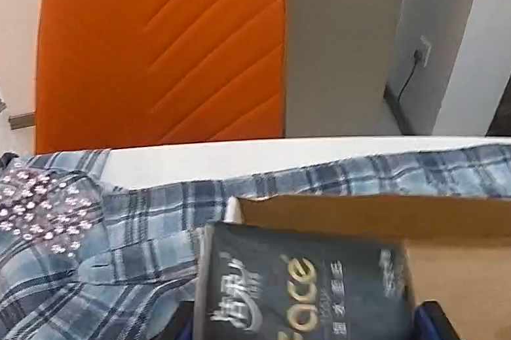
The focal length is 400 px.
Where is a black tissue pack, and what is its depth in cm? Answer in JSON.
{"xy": [289, 306], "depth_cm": 10.3}
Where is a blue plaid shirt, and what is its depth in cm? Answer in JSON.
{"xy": [13, 318], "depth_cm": 18.0}
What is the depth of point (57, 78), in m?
0.474
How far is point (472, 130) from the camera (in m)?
1.379
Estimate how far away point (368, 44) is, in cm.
96.8
